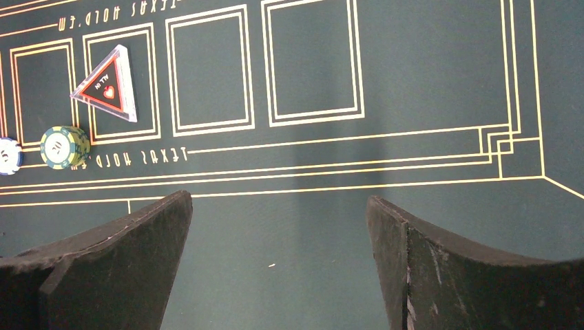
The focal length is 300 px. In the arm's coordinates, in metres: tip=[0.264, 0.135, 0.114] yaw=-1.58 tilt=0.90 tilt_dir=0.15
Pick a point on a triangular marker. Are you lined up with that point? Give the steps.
Triangular marker: at (104, 91)
Going straight down, the gripper lands at: (306, 185)
Offset right in the image ≈ -0.187 m
Offset up in the image ≈ 0.087 m
Image right, in the arm's axes = (cos(yaw), sin(yaw)) = (cos(-1.58), sin(-1.58)) = (-0.009, -1.000)
Image up, in the arm's axes = (-sin(yaw), cos(yaw)) = (1.000, -0.009)
Move = offset right · image right + offset up · image up = -0.187 · (-0.009, -1.000) + 0.087 · (1.000, -0.009) = (0.089, 0.186) m
Target = tip + move = (0.264, 0.135) + (0.089, 0.186) = (0.353, 0.321) m
Length of the move = √(0.089² + 0.186²) = 0.206 m
Lined up (within 0.02 m)? 0.206 ≥ 0.02, so no
